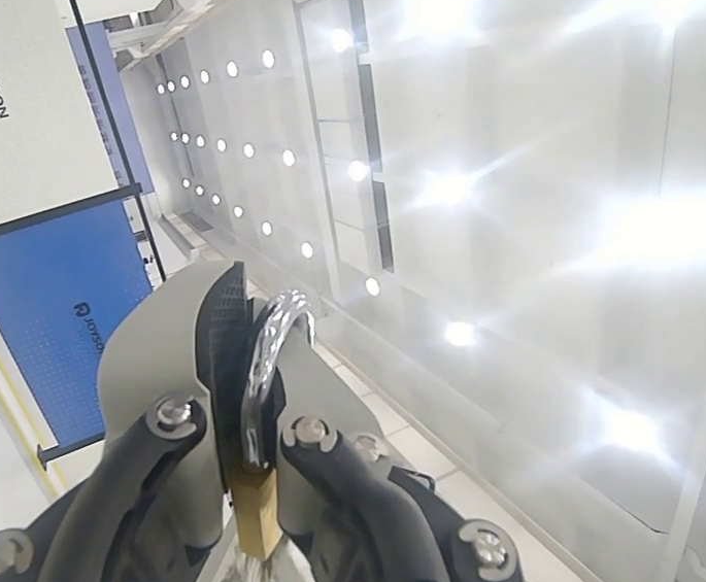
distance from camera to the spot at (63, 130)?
It's about 239.5 cm away.
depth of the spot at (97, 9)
That's 645.3 cm.
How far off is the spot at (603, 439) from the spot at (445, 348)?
Somewhere around 225.7 cm.
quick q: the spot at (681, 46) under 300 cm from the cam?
No
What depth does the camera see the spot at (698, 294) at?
464.3 cm, roughly.
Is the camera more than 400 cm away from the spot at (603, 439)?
Yes
